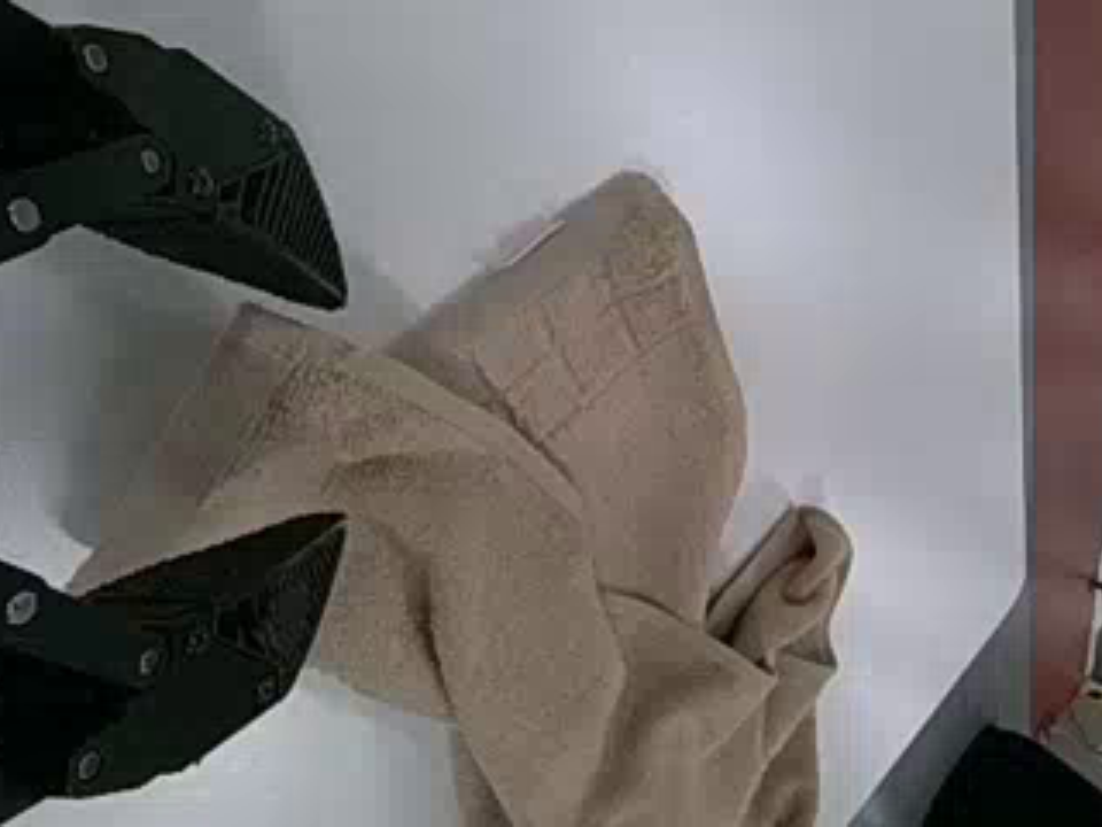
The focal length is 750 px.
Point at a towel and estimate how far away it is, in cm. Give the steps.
Position in the image: (521, 446)
Endpoints: (435, 715), (700, 272)
Size in the image = sqrt((700 - 435)**2 + (715 - 272)**2) = 516 px
Physical size ~ 19.8 cm
Depth = focal length * physical size / size in the image = 750 * 19.8 / 516 = 28.8 cm
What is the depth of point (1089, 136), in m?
2.372
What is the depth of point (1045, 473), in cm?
333.7
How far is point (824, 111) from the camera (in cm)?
32.3
